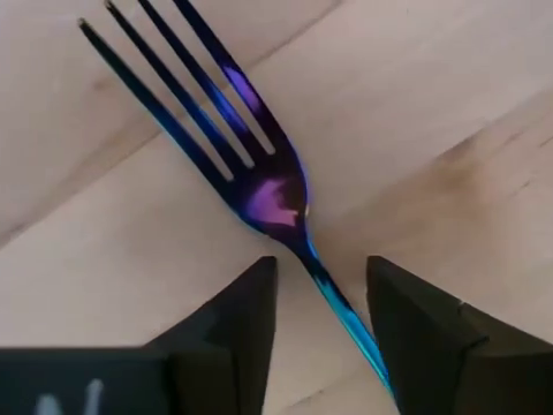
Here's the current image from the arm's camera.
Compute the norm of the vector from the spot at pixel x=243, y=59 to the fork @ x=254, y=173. roughly 1.1 inches
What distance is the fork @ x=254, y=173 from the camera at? roughly 3.9 inches
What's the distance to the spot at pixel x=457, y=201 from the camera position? roughly 4.1 inches
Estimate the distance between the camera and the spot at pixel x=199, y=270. roughly 4.3 inches
